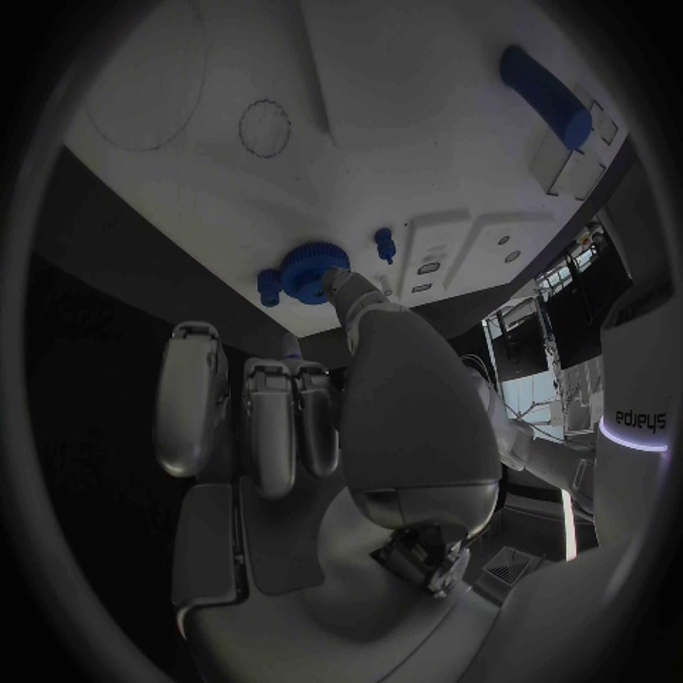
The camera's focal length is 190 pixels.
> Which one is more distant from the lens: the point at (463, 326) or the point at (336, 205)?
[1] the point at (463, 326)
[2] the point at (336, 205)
1
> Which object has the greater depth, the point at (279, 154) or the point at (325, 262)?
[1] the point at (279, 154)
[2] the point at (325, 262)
2
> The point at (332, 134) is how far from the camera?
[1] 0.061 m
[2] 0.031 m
1
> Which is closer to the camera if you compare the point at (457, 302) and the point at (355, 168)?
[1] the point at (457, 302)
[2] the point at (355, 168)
2
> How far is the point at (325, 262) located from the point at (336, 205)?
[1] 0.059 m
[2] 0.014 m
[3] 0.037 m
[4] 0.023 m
3
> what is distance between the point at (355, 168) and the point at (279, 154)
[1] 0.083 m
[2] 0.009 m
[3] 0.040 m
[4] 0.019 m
3
